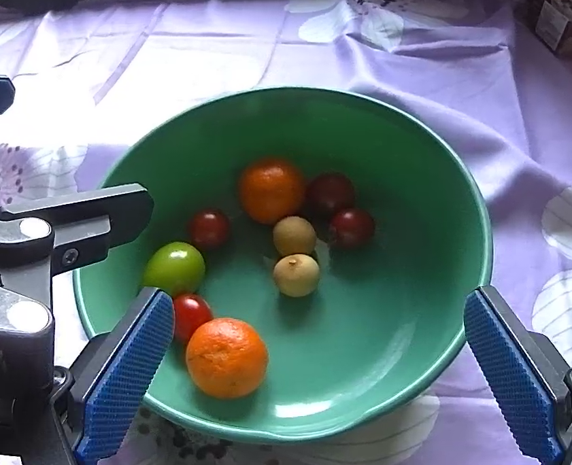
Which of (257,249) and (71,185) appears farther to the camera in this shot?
(71,185)

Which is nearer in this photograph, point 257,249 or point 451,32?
point 257,249

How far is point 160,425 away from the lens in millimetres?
201

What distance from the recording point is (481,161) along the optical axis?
0.284 metres

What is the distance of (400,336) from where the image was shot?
221 millimetres

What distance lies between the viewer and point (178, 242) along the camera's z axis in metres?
0.253

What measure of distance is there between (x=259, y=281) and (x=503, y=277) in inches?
6.24

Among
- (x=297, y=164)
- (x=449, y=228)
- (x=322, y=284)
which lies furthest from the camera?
(x=297, y=164)

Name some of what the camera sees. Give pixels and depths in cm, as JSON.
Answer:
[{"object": "fruits", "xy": [227, 357], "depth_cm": 19.8}, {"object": "green bowl", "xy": [297, 418], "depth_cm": 20.5}, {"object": "purple floral cloth", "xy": [256, 37], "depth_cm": 42.2}]

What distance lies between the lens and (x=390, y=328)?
0.228m

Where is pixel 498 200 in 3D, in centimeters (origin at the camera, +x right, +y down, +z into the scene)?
(15.0, -1.9, 27.1)

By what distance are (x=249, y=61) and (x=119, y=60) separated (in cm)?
15.3

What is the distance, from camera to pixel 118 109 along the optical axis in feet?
1.172

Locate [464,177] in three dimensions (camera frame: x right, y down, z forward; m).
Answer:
(0.089, -0.026, 0.195)

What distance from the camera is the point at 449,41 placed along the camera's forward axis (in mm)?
368

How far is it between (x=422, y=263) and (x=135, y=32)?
438 millimetres

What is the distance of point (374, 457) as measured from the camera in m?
0.194

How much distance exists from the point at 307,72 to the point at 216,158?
0.159 m
